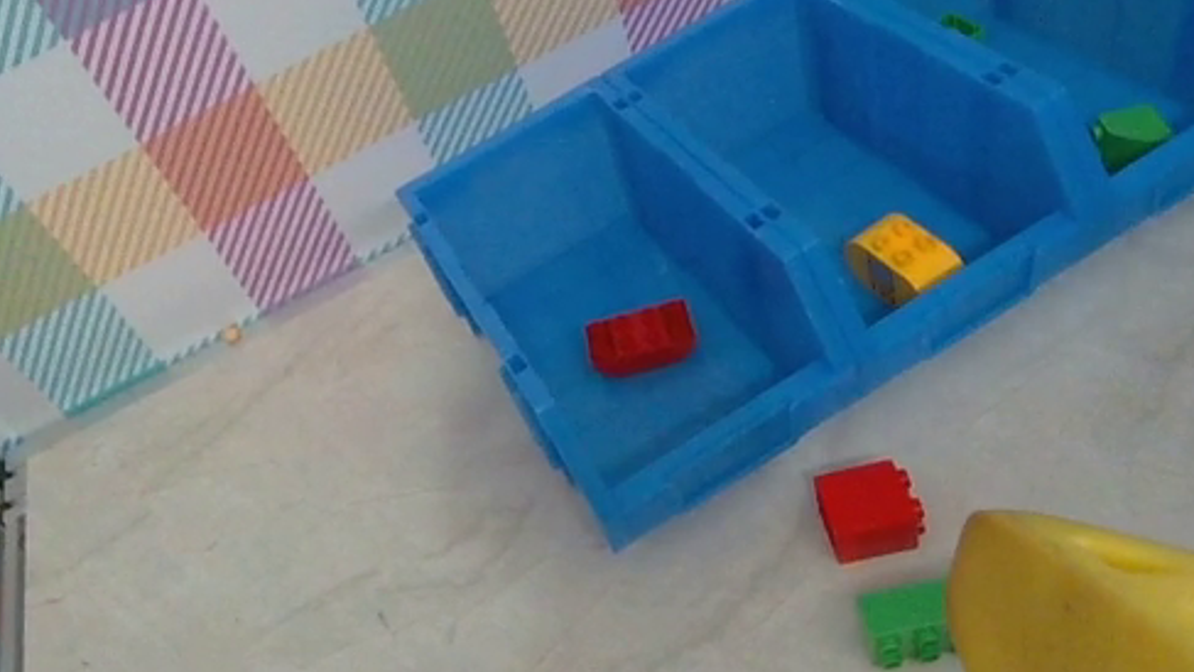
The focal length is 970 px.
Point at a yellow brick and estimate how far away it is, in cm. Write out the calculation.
Pixel: (898, 261)
Opposite edges: (862, 283), (933, 235)
Span in pixels = √((933 - 862)² + (283 - 235)²) = 86 px
Physical span ≈ 4.9 cm
Depth = focal length · physical span / span in pixels = 970 · 4.9 / 86 = 55.3 cm
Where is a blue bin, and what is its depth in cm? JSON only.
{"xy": [707, 175], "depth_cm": 52.8}
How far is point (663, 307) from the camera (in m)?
0.586
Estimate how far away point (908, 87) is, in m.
0.568
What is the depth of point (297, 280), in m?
0.761
